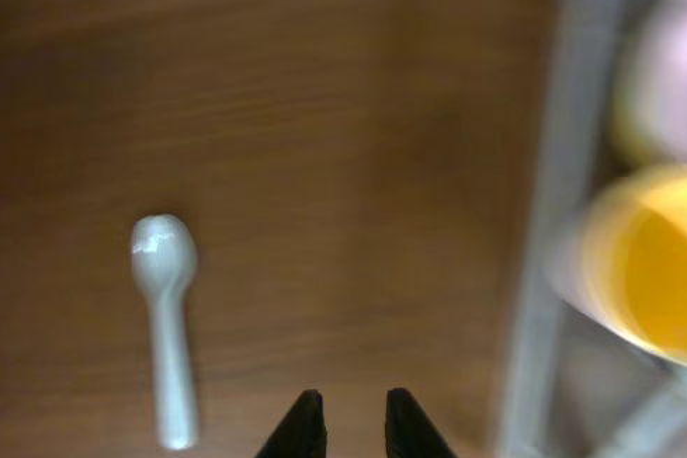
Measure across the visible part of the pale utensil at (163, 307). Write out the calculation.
Physical size ≈ 16.4 cm
Endpoints: (163, 215), (165, 447)
Apparent size = sqrt((165 - 163)^2 + (447 - 215)^2) = 232 px
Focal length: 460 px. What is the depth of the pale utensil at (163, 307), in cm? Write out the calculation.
Distance = focal length * physical size / apparent size = 460 * 16.4 / 232 = 32.5 cm
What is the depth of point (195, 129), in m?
0.323
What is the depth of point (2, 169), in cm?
34.2
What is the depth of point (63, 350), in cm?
33.2
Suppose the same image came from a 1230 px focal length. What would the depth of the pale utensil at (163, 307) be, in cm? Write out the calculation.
Distance = focal length * physical size / apparent size = 1230 * 16.4 / 232 = 86.9 cm
